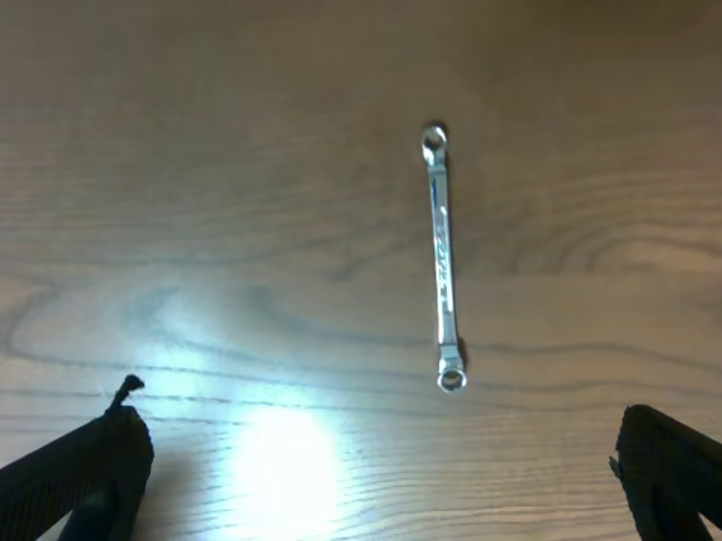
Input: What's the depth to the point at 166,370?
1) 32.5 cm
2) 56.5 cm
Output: 1) 32.5 cm
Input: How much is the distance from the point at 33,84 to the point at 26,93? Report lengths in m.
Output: 0.007 m
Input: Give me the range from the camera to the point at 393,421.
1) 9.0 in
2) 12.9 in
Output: 2) 12.9 in
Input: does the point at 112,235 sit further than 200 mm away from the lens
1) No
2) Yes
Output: 2) Yes
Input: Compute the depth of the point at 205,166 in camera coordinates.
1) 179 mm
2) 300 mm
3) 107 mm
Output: 2) 300 mm
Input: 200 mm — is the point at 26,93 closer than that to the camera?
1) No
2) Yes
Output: 1) No
